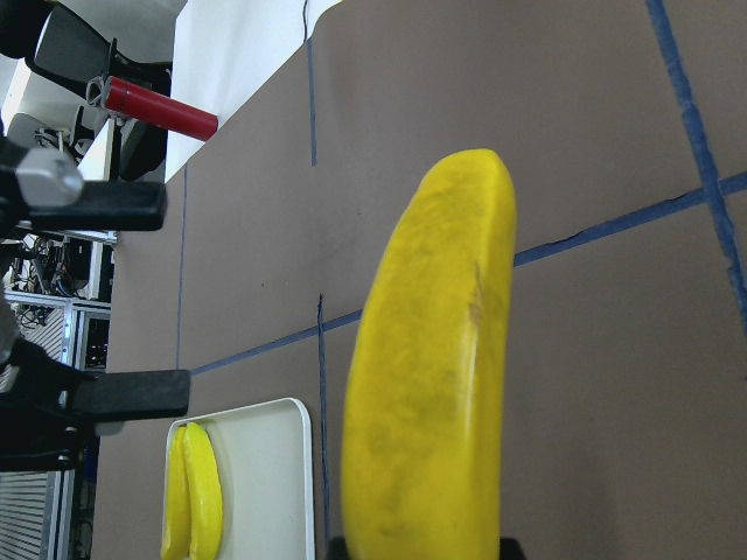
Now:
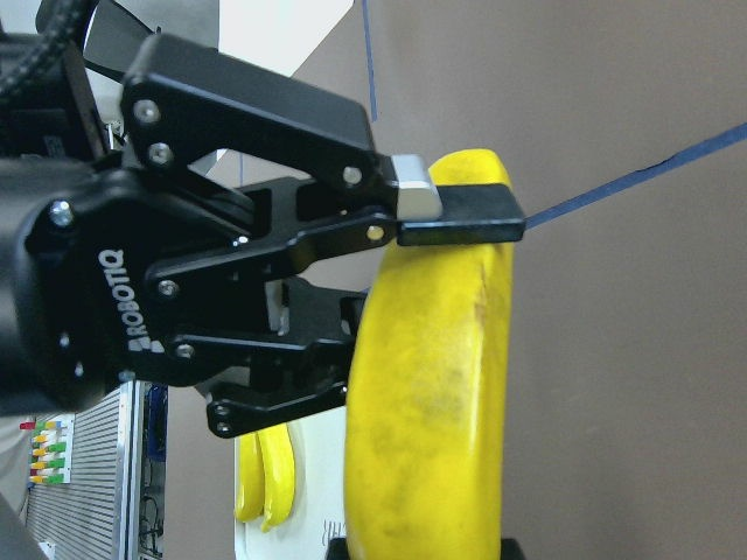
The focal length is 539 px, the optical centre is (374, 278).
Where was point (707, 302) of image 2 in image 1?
[605, 375]
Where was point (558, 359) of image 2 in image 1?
hidden
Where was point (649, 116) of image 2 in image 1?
[560, 190]
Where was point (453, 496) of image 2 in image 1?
moved
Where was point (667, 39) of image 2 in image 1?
[578, 119]
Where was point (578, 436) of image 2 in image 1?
hidden
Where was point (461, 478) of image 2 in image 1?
moved
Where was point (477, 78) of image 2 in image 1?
[410, 135]
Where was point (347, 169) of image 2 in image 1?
moved
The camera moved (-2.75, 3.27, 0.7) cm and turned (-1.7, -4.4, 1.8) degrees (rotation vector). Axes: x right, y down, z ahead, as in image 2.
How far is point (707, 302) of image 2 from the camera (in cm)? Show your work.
Same point in image 1: (605, 375)
Lens distortion: small
Without the rotation = (605, 375) rotated by (1.7, 4.4, -1.8) degrees = (657, 354)
Disparity in y = 354 - 302 = 52 px
Pixels from centre = 354 - 278 = 76 px
Depth = (focal length * move down - pixels from centre * move ahead) / disparity = (539 * 3.27 - 76 * 0.7) / 52 = (1762.53 - 53.2) / 52 = 1709.33 / 52 = 32.9 cm
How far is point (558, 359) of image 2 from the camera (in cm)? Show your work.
Same point in image 1: hidden, so can't triangulate
Estimated depth: about 41.3 cm
